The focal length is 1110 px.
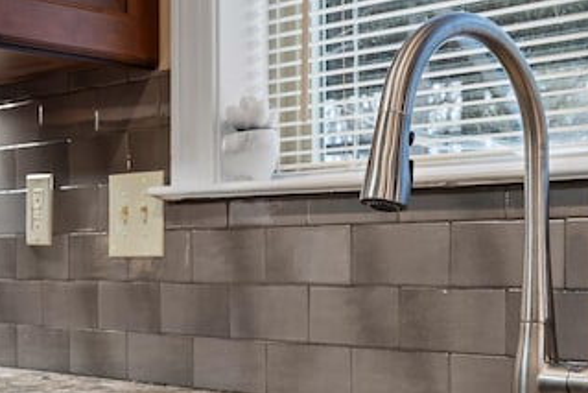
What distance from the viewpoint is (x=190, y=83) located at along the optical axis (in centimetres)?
172

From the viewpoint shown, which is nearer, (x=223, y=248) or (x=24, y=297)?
(x=223, y=248)

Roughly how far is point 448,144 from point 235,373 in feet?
1.53

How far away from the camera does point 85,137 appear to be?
74.9 inches

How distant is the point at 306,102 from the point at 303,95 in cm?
1

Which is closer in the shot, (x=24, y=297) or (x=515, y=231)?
(x=515, y=231)

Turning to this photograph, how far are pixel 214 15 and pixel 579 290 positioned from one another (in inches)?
29.2

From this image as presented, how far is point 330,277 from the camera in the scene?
1521 millimetres

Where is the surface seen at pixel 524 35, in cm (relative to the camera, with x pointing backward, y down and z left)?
(-143, -21, -30)

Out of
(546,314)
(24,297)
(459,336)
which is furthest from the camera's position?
(24,297)

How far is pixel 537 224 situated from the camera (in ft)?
3.76

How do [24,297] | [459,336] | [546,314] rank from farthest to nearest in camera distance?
[24,297], [459,336], [546,314]

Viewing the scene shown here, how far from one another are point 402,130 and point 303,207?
543 millimetres

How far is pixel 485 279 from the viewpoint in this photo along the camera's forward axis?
1334mm

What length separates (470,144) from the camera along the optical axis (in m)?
1.49

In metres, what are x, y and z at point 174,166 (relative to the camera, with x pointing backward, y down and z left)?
(-1.74, -0.05, 0.18)

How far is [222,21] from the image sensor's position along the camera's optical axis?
1707mm

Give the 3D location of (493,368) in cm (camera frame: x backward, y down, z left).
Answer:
(-132, 21, -24)

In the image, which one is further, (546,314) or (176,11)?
(176,11)

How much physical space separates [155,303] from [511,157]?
66 cm

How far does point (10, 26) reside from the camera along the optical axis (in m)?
1.61

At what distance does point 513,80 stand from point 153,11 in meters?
0.78

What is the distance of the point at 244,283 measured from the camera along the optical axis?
1.64 meters
